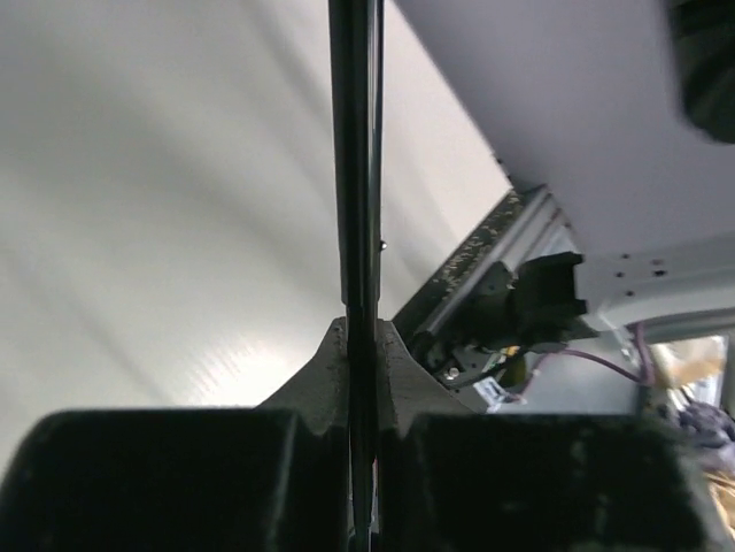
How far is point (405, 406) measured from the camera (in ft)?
0.268

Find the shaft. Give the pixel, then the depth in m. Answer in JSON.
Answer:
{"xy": [354, 173], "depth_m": 0.084}

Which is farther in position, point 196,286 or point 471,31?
point 471,31

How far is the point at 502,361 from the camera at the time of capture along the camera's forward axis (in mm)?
533

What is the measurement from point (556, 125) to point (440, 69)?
0.200 metres

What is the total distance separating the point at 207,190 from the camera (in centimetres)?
38.4

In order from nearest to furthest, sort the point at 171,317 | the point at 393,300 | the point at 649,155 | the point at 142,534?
the point at 142,534
the point at 171,317
the point at 393,300
the point at 649,155

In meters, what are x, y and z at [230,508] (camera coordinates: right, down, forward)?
(-0.011, 0.017, 0.034)

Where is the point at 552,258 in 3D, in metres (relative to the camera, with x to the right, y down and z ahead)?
(0.173, -0.020, 0.427)

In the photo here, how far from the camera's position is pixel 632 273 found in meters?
0.380

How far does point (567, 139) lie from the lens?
2.172 ft

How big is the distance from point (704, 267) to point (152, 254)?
434 millimetres

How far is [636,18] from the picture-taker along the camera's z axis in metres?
0.537

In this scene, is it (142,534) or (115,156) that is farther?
(115,156)

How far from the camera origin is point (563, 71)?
0.615 m

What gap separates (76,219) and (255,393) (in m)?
0.186

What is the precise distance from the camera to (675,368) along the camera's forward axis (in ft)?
2.493

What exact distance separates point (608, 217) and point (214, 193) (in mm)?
591
